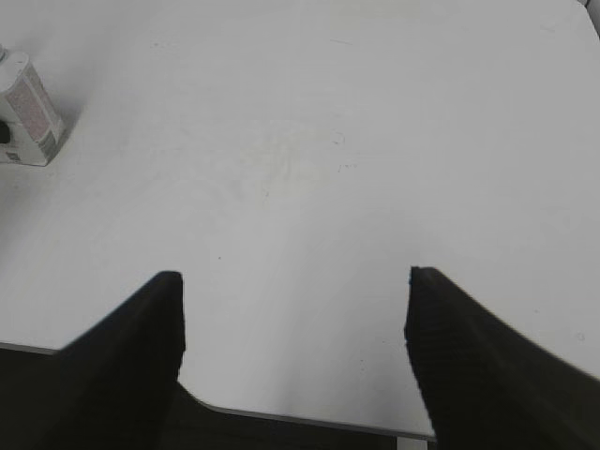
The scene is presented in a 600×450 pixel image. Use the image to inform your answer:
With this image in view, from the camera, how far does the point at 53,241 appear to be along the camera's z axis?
15.60 inches

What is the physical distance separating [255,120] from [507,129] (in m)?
0.266

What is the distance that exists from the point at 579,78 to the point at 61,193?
0.573 meters

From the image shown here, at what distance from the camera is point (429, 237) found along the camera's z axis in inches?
15.95

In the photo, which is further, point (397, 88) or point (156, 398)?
point (397, 88)

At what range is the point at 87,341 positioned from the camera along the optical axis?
0.084 m

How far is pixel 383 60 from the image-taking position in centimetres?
55.5

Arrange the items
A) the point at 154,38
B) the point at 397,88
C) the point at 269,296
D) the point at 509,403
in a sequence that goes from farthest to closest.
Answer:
the point at 154,38 → the point at 397,88 → the point at 269,296 → the point at 509,403

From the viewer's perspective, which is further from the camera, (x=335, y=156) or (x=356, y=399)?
(x=335, y=156)

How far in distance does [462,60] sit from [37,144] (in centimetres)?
47.1

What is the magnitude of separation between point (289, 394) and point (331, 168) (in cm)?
21.6

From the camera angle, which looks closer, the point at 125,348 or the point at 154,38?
the point at 125,348

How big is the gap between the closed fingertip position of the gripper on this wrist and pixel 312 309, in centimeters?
24.8

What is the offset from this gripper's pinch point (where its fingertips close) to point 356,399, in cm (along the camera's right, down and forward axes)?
(3.9, 10.9, 20.2)

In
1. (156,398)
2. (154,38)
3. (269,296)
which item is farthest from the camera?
(154,38)

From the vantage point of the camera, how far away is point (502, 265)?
38.9 cm

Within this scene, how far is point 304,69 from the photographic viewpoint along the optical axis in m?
0.543

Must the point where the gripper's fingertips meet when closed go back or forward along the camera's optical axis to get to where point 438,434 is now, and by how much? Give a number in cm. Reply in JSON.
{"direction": "back", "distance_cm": 1.9}

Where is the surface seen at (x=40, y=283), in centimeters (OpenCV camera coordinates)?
(-21.0, 6.1, 37.2)

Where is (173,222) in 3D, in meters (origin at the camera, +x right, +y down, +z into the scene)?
(-0.114, 0.013, 0.410)

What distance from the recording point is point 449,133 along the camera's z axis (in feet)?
1.585

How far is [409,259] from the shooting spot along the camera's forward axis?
39.2cm

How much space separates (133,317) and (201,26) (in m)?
0.566

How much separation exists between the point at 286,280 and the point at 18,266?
22.1 centimetres

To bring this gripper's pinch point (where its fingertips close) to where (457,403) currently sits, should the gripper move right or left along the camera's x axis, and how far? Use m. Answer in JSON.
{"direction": "right", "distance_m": 0.032}

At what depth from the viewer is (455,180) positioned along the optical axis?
1.459ft

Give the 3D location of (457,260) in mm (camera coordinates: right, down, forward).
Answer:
(132, 44, 392)
